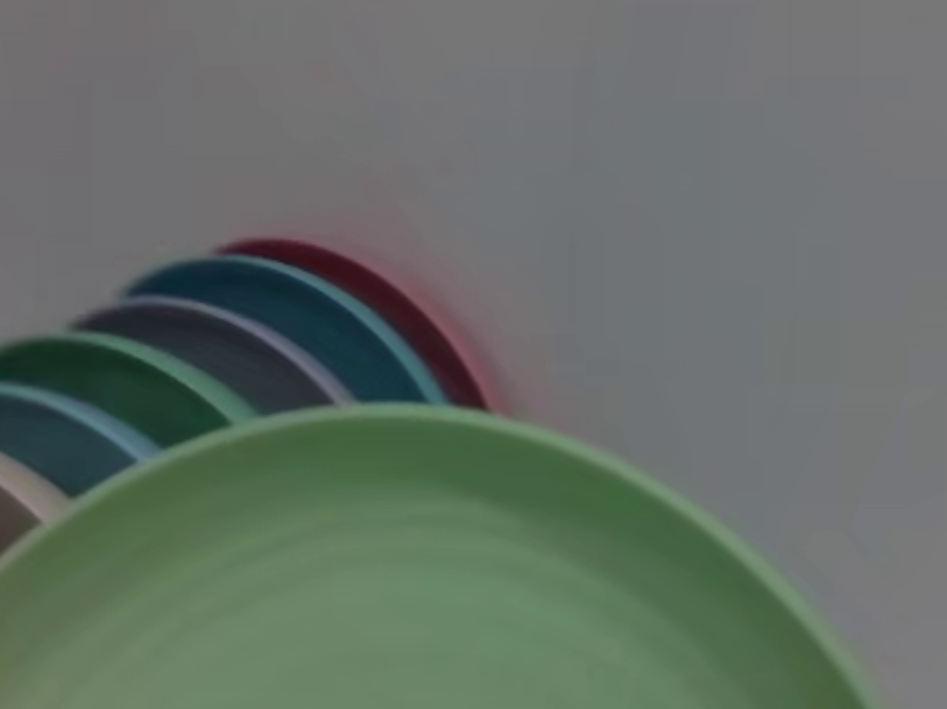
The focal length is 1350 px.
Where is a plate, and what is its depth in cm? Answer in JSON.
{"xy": [355, 344], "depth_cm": 47.0}
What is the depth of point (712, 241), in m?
0.442
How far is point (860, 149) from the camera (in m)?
0.406
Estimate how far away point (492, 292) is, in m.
0.492
